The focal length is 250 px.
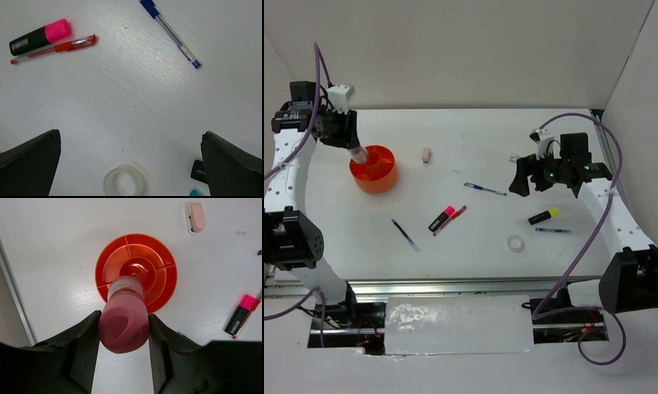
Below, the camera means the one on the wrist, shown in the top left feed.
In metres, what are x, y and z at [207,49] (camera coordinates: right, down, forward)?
(0.093, -0.059, 0.300)

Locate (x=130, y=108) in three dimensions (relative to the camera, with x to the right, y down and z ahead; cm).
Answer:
(0.0, 1.4, 33.3)

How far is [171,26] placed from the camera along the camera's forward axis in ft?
1.032

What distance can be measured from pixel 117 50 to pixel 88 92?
2.82 inches

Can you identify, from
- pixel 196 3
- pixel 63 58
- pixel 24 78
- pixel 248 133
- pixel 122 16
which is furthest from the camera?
pixel 24 78

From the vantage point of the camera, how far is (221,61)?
29.4cm

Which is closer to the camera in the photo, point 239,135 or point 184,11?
point 239,135

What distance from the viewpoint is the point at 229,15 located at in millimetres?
291

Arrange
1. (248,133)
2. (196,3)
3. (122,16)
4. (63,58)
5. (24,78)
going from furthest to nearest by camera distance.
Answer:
1. (24,78)
2. (63,58)
3. (122,16)
4. (196,3)
5. (248,133)

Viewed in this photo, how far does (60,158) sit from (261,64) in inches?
11.79

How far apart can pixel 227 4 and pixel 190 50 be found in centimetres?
6.9

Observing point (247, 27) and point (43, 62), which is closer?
point (247, 27)

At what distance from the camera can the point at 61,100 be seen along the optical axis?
1.208 feet

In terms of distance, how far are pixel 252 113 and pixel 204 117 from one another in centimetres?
5.5

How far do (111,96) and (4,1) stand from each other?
24.1 centimetres

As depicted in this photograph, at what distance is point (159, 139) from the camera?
32.0cm

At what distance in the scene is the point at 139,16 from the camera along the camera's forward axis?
12.94 inches

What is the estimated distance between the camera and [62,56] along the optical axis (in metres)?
0.368

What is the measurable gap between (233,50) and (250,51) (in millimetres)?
19

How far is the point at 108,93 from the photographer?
343 mm

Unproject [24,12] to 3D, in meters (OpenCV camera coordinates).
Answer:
(-0.165, -0.133, 0.390)

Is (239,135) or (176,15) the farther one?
(176,15)

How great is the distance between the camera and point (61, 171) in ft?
1.211
